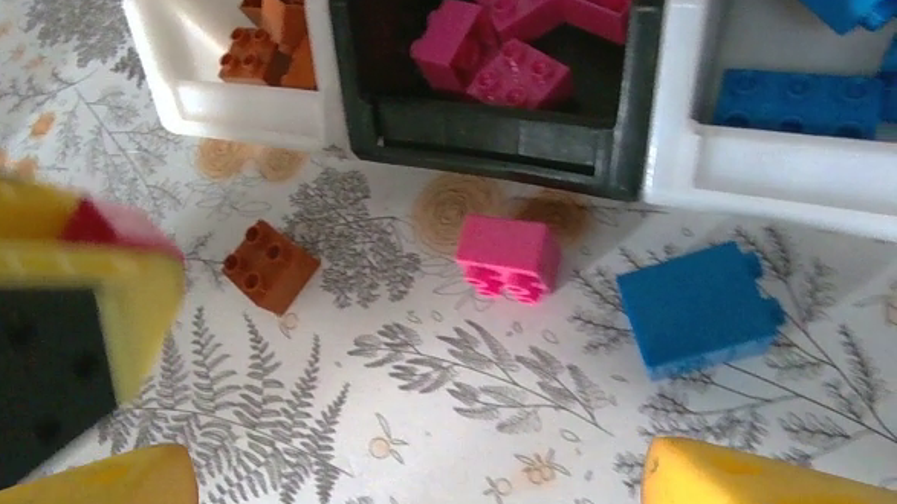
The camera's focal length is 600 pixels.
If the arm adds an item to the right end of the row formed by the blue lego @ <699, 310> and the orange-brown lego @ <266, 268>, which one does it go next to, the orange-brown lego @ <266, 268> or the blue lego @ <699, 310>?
the blue lego
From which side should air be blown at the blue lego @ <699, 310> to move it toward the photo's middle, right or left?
right
